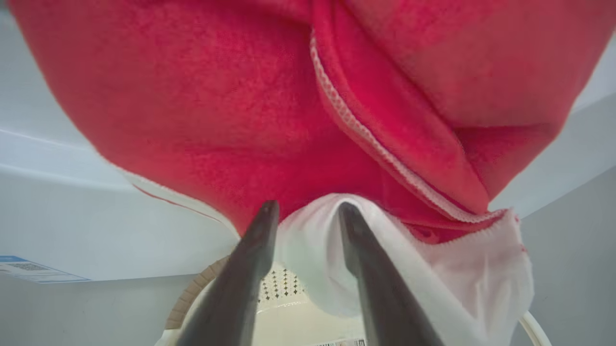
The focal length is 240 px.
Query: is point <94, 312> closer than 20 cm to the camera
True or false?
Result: False
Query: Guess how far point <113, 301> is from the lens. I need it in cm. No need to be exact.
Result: 29 cm
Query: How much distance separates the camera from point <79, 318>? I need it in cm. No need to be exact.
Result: 28 cm
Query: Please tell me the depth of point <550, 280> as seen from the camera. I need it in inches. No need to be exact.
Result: 15 in
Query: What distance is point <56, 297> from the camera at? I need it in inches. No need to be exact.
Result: 11 in
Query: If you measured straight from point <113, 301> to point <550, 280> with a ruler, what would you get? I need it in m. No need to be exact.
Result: 0.68 m
